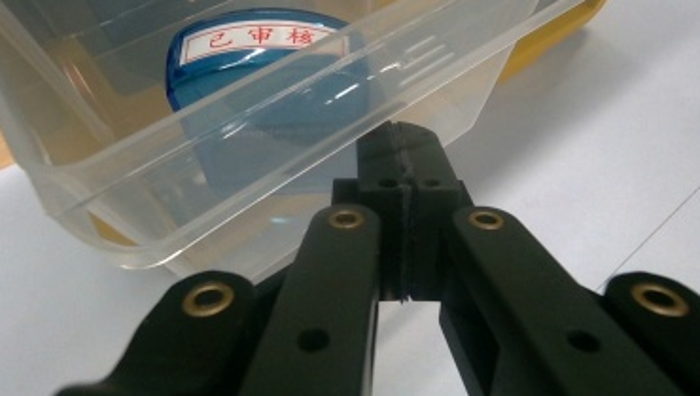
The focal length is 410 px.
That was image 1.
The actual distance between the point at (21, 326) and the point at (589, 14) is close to 45.6 centimetres.
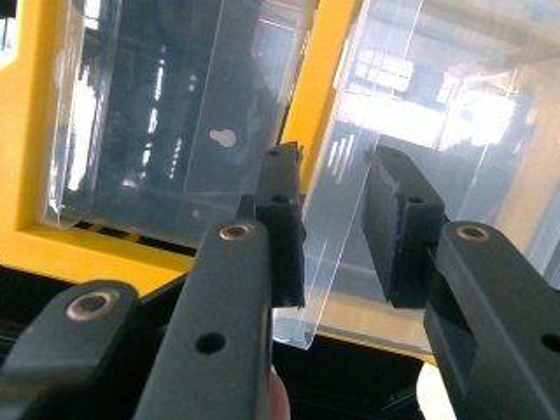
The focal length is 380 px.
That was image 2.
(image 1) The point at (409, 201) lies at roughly 9.4 centimetres from the camera.
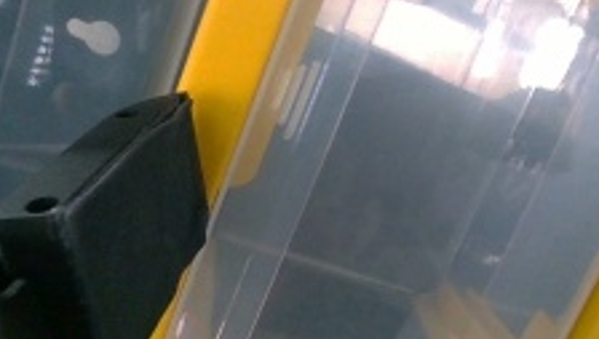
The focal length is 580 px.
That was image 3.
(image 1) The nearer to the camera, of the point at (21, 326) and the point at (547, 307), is the point at (547, 307).
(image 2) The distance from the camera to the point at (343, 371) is 124.7 centimetres.
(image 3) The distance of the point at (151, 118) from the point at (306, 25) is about 3.0 centimetres.
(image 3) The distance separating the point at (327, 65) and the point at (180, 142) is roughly 2.9 centimetres.
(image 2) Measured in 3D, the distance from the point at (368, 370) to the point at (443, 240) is 130.7 centimetres.
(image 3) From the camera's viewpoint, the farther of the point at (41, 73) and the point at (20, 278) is the point at (41, 73).
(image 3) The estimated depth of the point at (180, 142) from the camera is 8.8 centimetres.
